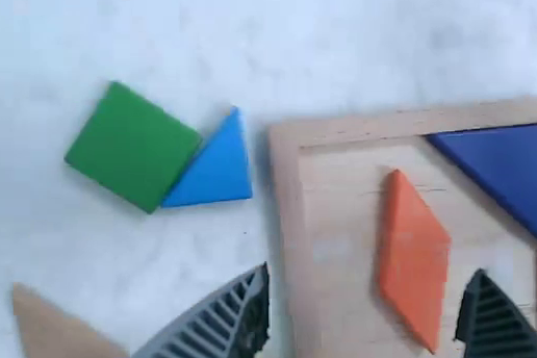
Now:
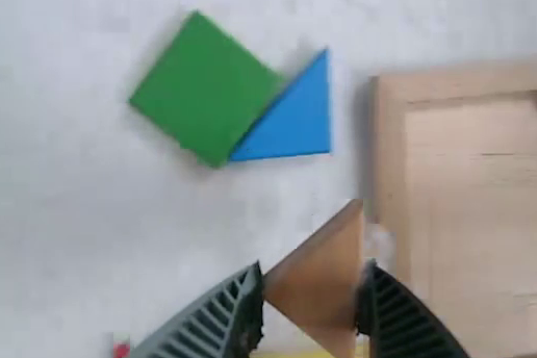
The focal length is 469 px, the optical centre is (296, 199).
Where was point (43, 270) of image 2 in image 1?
out of view
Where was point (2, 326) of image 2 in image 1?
out of view
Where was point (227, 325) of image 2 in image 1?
on the gripper
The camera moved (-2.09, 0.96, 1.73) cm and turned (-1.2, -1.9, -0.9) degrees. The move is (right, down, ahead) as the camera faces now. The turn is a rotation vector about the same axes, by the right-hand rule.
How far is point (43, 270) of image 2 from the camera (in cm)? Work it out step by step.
Same point in image 1: out of view, so can't triangulate
Depth by eye ≈ 16.1 cm
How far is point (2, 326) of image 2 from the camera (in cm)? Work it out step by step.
Same point in image 1: out of view, so can't triangulate
Depth by eye ≈ 16.1 cm
